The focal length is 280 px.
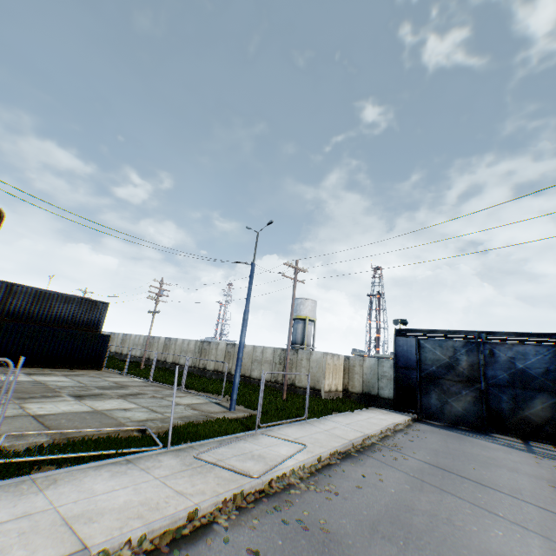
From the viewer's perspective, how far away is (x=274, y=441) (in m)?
9.56

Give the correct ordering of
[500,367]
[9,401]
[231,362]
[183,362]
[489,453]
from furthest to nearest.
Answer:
[183,362] > [231,362] > [500,367] > [489,453] > [9,401]

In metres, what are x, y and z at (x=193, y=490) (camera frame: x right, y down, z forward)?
(-1.72, 4.32, 5.66)

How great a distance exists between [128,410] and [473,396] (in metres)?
20.5

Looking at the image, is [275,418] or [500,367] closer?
[275,418]

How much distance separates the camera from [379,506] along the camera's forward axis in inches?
249

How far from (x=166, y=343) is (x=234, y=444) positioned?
2845 centimetres

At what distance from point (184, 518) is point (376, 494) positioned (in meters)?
4.73

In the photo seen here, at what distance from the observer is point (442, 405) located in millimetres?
19156

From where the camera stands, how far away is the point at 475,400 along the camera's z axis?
59.9 ft

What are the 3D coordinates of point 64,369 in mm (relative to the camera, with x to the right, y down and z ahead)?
(-16495, 7088, 21500)

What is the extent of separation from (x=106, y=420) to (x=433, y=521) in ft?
33.1

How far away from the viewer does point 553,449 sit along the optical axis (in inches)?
579

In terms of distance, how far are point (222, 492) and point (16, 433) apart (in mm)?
6178

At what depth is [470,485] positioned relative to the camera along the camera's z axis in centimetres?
829

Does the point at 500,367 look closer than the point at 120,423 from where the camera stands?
No

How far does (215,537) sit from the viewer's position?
182 inches

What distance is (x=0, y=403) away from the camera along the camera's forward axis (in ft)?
16.9

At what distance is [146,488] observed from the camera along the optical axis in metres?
5.51

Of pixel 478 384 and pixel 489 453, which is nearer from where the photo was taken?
pixel 489 453

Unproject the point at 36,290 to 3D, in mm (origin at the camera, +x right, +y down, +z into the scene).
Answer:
(-19620, 1025, 22625)

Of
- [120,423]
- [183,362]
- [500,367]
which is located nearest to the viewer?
[120,423]

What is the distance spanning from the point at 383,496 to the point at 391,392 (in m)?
15.9
